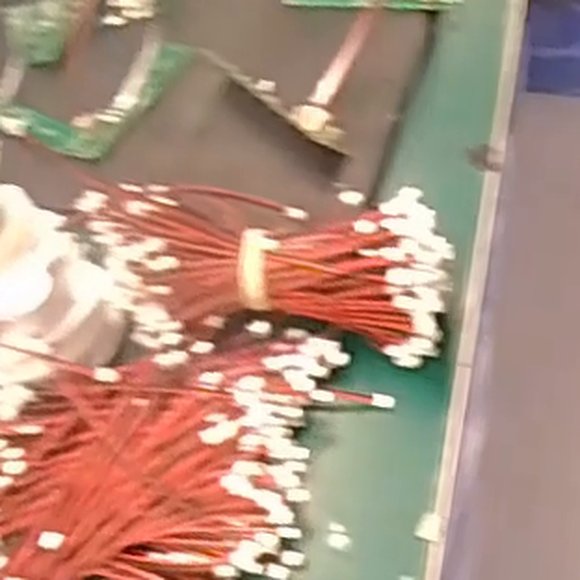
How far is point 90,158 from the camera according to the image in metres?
0.464

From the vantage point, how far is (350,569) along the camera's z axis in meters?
0.350

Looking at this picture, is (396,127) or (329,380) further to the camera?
(396,127)

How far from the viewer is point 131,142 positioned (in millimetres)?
471

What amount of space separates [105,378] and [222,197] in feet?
0.282

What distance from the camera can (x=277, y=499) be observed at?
1.142 ft

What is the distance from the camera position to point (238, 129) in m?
0.478

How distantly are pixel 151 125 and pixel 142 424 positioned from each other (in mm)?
162

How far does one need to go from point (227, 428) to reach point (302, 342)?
0.174 feet

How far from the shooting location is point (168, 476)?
1.156 feet

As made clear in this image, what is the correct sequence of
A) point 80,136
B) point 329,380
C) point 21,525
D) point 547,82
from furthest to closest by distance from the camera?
point 547,82 > point 80,136 > point 329,380 > point 21,525

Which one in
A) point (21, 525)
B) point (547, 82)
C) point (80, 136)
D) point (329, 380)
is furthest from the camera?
point (547, 82)

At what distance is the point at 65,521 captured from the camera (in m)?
0.351

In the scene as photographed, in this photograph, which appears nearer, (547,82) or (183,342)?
(183,342)

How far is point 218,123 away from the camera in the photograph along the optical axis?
1.570ft

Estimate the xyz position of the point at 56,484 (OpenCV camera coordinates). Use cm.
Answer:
(-7.9, 6.6, 35.5)

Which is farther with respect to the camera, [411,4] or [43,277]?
[411,4]

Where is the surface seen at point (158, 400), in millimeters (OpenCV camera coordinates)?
(-47, 40, 374)

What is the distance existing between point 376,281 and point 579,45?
0.464 meters

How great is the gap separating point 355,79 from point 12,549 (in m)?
0.243

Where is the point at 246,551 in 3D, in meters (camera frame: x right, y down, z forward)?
(-0.015, 0.087, 0.342)

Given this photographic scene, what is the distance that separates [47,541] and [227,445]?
68mm

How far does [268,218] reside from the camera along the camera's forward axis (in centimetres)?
41.1
